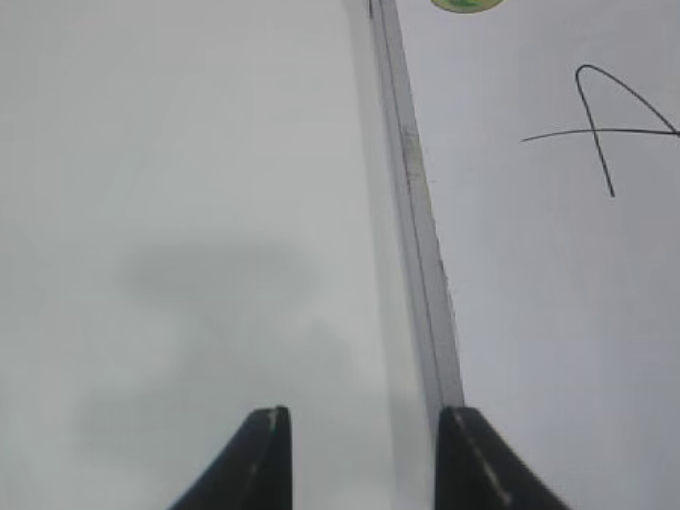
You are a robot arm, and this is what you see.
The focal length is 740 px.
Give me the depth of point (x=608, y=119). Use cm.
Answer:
45.9 cm
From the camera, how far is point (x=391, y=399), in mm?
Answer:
359 mm
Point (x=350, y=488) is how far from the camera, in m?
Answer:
0.334 m
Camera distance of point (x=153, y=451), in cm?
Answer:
35.3 cm
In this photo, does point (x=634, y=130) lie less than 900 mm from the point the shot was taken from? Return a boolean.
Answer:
true
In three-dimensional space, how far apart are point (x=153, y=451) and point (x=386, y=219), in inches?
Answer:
7.1 in
